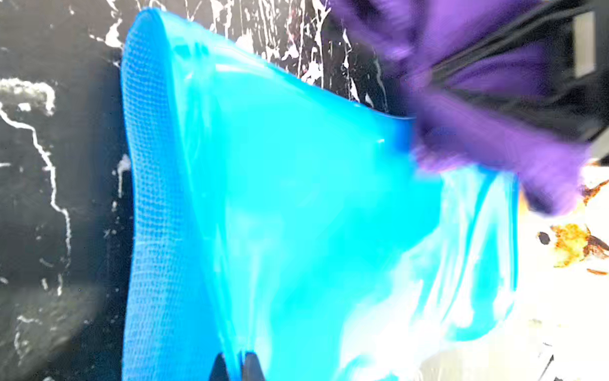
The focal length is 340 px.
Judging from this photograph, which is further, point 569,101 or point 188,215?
point 569,101

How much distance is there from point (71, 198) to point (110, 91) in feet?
0.125

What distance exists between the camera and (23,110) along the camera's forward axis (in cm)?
8.8

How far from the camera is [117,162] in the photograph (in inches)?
4.31

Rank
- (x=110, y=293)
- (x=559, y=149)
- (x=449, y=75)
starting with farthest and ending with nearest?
(x=449, y=75), (x=559, y=149), (x=110, y=293)

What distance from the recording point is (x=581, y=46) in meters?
0.168

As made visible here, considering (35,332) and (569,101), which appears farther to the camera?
(569,101)

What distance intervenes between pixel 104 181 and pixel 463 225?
260mm

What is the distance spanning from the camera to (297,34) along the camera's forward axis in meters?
0.194

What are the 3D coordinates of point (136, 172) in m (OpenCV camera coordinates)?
(-0.059, -0.006, 0.109)

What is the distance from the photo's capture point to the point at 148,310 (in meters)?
0.105

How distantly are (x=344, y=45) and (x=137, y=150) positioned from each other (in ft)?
0.540

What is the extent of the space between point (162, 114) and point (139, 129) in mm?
11

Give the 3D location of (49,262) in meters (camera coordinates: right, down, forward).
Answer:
(-0.079, 0.021, 0.091)

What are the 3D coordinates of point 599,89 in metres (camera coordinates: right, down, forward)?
(0.116, -0.039, 0.163)

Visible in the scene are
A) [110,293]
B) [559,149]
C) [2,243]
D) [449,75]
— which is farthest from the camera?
[449,75]

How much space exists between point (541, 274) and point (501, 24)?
497 mm

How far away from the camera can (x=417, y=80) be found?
19.3 cm

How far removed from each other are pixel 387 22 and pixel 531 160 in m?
0.096

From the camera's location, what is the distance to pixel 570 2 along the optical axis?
0.176m

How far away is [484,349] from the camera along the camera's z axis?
0.371 meters

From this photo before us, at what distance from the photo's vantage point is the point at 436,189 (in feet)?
0.851

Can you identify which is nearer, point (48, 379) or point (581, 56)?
point (48, 379)
